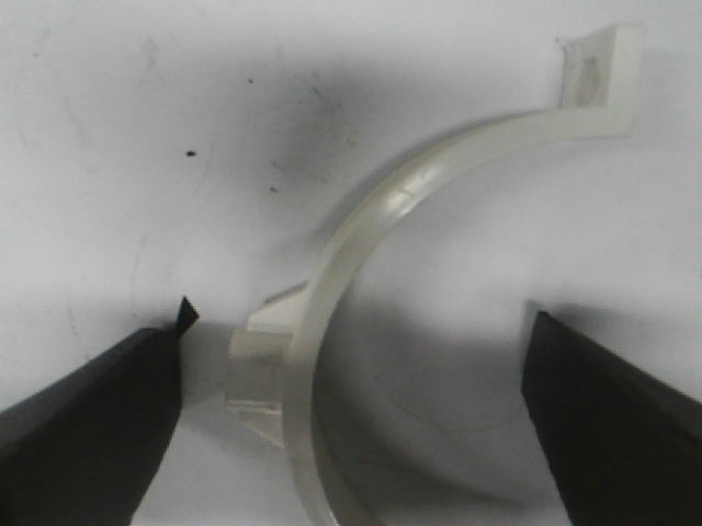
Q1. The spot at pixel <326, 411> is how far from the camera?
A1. 0.129 m

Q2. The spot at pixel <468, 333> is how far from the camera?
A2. 0.128 m

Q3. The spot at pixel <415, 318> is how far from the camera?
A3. 0.126 m

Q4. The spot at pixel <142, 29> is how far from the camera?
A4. 0.114 m

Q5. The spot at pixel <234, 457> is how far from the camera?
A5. 0.129 m

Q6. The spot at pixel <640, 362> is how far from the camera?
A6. 0.131 m

